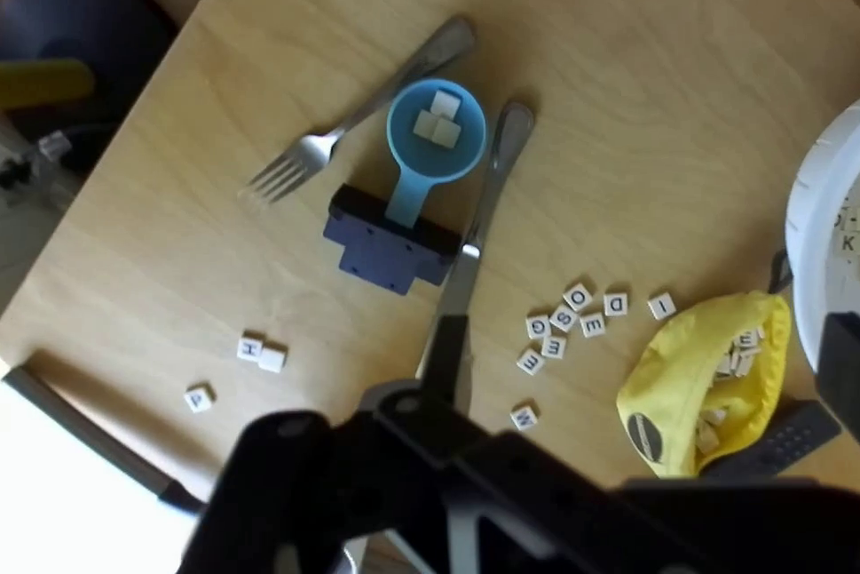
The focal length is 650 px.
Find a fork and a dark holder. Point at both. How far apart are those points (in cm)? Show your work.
Fork: pixel (306, 155), depth: about 49.3 cm
Dark holder: pixel (393, 252), depth: about 47.1 cm
Offset in the image plane: about 10.2 cm
Depth offset = 49.3 - 47.1 = 2.2 cm
Total distance = sqrt(offset in the image plane^2 + depth offset^2) = sqrt(10.2^2 + 2.2^2) = 10.4 cm
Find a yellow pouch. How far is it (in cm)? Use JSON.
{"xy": [669, 393], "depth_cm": 51.4}
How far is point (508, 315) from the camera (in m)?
0.55
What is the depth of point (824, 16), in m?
0.47
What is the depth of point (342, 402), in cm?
56.4
